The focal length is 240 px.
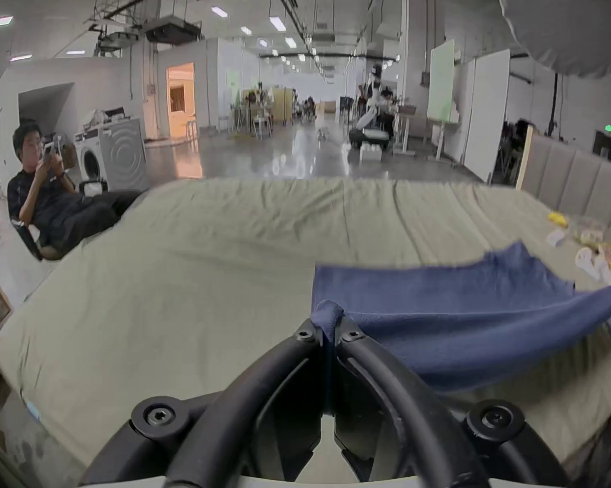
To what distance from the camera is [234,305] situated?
0.430 metres

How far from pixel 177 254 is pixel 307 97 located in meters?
6.798

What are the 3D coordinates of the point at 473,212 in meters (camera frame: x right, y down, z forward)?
(0.628, -0.103, 0.737)

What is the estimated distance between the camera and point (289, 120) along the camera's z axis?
6.058 m

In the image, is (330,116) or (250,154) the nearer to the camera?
(250,154)

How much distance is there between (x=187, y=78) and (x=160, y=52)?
4.579 feet

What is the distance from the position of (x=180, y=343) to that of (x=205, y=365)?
0.214ft

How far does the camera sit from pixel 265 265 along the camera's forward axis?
528 millimetres

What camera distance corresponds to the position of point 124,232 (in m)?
0.654

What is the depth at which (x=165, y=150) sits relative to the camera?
4.555 meters

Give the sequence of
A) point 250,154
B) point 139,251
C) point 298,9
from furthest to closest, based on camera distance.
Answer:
point 298,9
point 250,154
point 139,251

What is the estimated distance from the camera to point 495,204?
0.790 meters

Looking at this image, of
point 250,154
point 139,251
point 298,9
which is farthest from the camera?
point 298,9

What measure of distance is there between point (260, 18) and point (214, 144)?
4.242 m

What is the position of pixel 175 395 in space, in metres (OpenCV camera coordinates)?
(-0.193, 0.225, 0.274)

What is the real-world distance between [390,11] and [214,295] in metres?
7.462

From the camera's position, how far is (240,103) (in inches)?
220.84

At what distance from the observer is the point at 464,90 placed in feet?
8.293

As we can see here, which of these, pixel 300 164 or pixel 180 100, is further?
pixel 180 100

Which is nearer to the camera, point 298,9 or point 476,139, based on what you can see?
point 476,139

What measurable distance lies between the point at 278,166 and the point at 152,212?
2.561 m

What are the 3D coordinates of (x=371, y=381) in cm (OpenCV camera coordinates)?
(2.1, 4.7, 6.9)

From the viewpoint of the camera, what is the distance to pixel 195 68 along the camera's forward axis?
4929 millimetres
